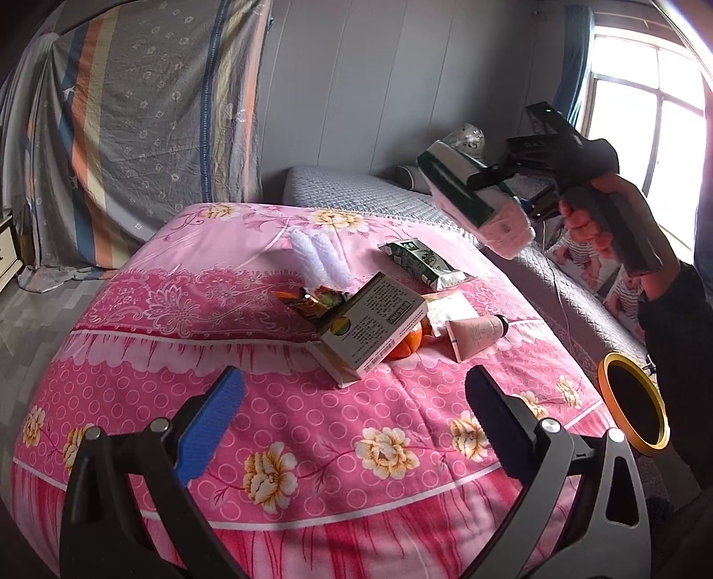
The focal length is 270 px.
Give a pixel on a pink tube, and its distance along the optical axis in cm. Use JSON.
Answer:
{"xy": [474, 334], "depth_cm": 30.9}

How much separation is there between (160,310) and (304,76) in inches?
71.34

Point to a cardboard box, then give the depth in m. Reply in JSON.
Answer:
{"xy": [370, 329], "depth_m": 0.252}

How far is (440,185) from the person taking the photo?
0.952 ft

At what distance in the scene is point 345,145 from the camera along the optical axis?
68.75 inches

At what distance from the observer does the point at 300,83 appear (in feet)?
4.586

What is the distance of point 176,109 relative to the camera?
88.6 centimetres

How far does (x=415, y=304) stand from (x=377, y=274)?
0.196 ft

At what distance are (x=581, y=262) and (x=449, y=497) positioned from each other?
143.1 cm

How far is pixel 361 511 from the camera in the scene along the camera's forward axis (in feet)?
0.465

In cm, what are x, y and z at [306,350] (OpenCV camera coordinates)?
(-5.0, 6.1, 26.8)

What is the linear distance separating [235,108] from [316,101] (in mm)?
709

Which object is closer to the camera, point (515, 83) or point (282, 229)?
point (282, 229)

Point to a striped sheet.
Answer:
[147,124]

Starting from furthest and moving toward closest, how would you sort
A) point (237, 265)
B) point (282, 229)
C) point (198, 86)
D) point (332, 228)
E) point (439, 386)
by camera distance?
point (198, 86) > point (332, 228) > point (282, 229) > point (237, 265) > point (439, 386)

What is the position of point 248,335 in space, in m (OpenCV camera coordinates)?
(-0.112, 0.048, 0.267)

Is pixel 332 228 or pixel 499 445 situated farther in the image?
pixel 332 228

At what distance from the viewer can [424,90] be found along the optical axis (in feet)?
5.279

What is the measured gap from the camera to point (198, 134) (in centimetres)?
100.6

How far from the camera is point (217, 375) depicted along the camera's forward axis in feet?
0.705

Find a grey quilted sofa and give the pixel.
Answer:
(356, 191)

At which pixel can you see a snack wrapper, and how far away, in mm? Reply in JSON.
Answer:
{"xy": [312, 300], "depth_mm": 264}

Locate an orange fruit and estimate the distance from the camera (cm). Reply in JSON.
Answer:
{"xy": [407, 345], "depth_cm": 28.1}
